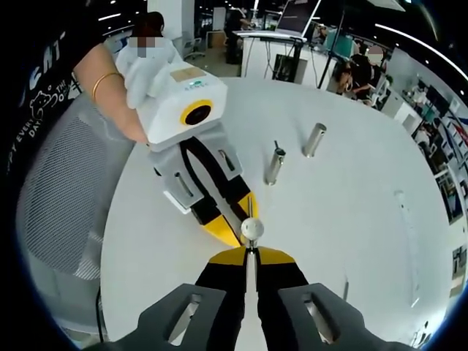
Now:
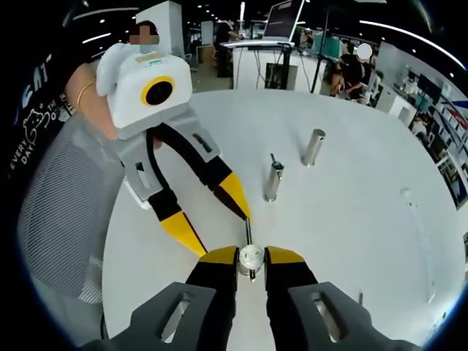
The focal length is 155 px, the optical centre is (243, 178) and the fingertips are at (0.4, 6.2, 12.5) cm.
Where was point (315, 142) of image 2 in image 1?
[316, 135]
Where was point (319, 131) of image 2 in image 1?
[321, 126]
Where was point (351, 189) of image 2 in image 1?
[346, 183]
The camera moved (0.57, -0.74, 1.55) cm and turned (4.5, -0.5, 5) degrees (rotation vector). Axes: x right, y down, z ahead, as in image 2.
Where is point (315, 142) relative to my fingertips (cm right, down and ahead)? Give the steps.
Match in image 1: (316, 135)
Lens distortion: too large to triangulate
Depth by eye ≈ 20.7 cm
Right of the camera ≈ 10.5 cm
Down from the camera ≈ -5.3 cm
From the fingertips = (right, down, depth) − fingertips = (10.5, -5.3, 20.7) − (0.4, 6.2, 12.5) = (10.1, -11.5, 8.2) cm
If I closed now, would that point be between the fingertips? no
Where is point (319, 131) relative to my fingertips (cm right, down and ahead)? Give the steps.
Match in image 1: (321, 126)
Lens distortion: too large to triangulate
Depth by eye ≈ 20.1 cm
Right of the camera ≈ 11.0 cm
Down from the camera ≈ -6.8 cm
From the fingertips = (right, down, depth) − fingertips = (11.0, -6.8, 20.1) − (0.4, 6.2, 12.5) = (10.6, -13.0, 7.6) cm
If I closed now, would that point be between the fingertips? no
